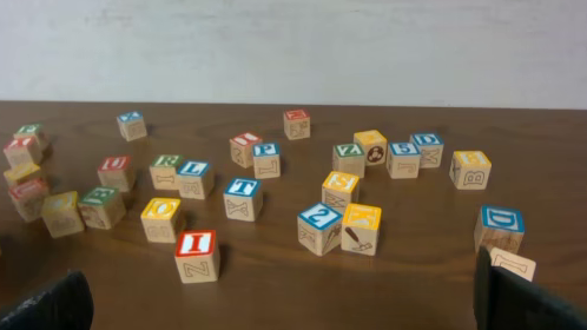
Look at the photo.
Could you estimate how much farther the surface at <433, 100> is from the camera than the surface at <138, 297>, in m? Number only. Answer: 0.291
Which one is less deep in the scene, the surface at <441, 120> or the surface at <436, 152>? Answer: surface at <436, 152>
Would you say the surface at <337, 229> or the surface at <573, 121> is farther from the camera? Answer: surface at <573, 121>
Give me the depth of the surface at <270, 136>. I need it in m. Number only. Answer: 0.529
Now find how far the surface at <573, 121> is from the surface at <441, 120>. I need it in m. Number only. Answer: 0.174
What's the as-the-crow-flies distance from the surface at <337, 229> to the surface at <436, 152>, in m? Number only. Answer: 0.173
